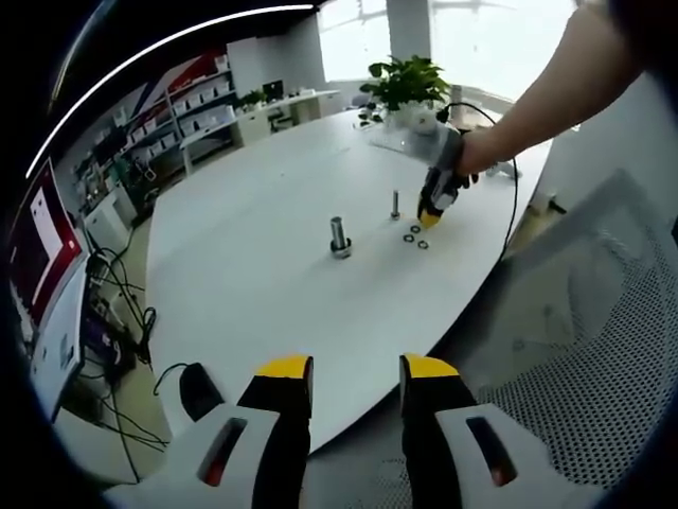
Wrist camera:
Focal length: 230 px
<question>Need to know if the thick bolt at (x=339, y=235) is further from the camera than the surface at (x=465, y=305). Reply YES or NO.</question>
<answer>YES</answer>
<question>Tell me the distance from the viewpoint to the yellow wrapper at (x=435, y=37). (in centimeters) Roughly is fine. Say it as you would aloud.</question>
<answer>no yellow wrapper visible</answer>
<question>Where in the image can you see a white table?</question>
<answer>(x=265, y=275)</answer>
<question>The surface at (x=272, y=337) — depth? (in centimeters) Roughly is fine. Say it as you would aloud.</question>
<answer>twenty-eight centimetres</answer>
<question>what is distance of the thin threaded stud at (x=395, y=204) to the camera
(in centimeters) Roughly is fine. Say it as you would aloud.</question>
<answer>forty centimetres</answer>
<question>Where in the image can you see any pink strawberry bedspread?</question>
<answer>not in view</answer>
